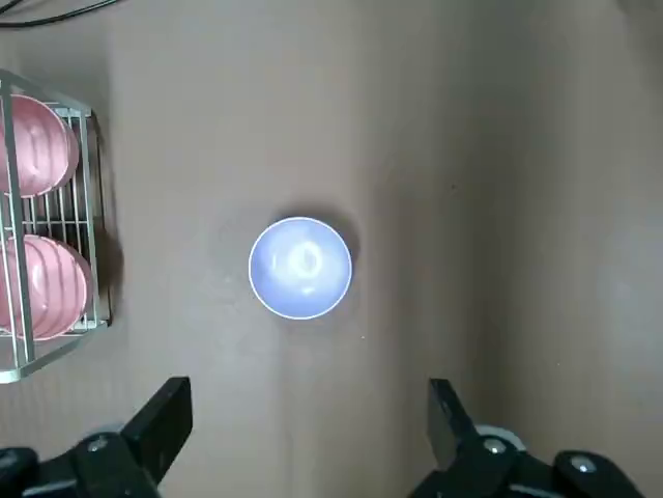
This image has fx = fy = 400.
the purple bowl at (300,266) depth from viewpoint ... 56.7 centimeters
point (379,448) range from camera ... 61.2 centimeters
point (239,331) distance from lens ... 58.9 centimeters
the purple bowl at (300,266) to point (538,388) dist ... 40.6 centimeters
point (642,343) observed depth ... 60.5 centimeters
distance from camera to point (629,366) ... 60.8 centimeters
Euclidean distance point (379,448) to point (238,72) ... 58.6 centimeters
